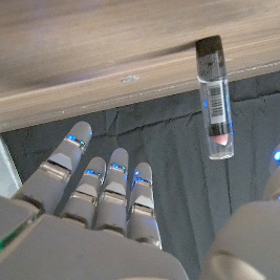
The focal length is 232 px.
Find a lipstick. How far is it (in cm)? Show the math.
Location: (214, 96)
Opposite edges: (200, 99), (228, 96)
Apparent span = √((228 - 200)² + (99 - 96)²) = 28 px
Physical span ≈ 1.8 cm
Distance from the camera = focal length · physical span / apparent span = 232 · 1.8 / 28 = 14.9 cm
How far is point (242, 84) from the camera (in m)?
0.767
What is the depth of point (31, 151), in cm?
84.3
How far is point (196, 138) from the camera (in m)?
0.829
